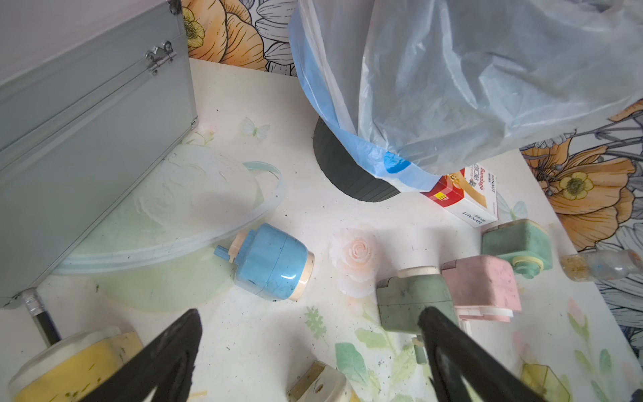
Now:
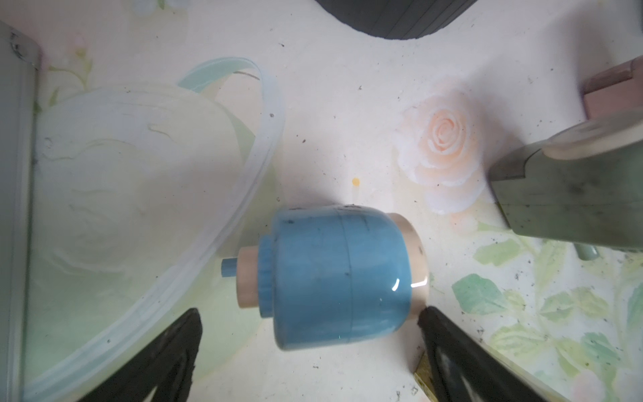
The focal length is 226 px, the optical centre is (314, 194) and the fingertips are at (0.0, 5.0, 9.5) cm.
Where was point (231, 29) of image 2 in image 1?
[277, 155]
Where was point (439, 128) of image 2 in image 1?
[357, 246]
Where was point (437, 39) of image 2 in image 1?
[368, 205]
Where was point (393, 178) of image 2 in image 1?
[323, 258]
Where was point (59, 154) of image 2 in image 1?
[175, 161]
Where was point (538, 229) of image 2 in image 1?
[391, 323]
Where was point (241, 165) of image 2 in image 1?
[250, 209]
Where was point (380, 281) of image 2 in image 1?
[287, 271]
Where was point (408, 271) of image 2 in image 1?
[300, 274]
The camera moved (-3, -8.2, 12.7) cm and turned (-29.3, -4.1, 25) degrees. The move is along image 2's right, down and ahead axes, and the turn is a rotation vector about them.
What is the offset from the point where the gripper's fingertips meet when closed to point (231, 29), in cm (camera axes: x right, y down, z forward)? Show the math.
Match in image 1: (277, 155)
Lens distortion: small, but non-square pixels can throw off triangulation
Depth ≈ 16.6 cm
Right of the camera ≈ -6.1 cm
Down from the camera ≈ -11.4 cm
From the fingertips = (right, down, depth) − fingertips = (-6.1, -11.4, 16.6) − (0.0, 5.0, 9.5) = (-6.1, -16.4, 7.1) cm
Between the fingers? no
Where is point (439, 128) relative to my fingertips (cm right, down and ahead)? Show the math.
Match in image 1: (357, 246)
Lens distortion: small
Without the rotation = (357, 246) rotated by (29.3, 4.1, -25) degrees = (369, 103)
Shift in x = 369 − 439 = -70 px
Pixels from centre = 369 − 314 = 55 px
Depth = (focal length × move right − pixels from centre × move ahead) ÷ shift = (226 × (-3) − 55 × 12.7) ÷ (-70) = (-678 − 698.5) ÷ (-70) = -1376.5 ÷ (-70) = 19.7 cm
Right of the camera ≈ 11.0 cm
Down from the camera ≈ -5.4 cm
From the fingertips = (right, down, depth) − fingertips = (11.0, -5.4, 19.7) − (0.0, 5.0, 9.5) = (11.0, -10.4, 10.2) cm
Between the fingers? no
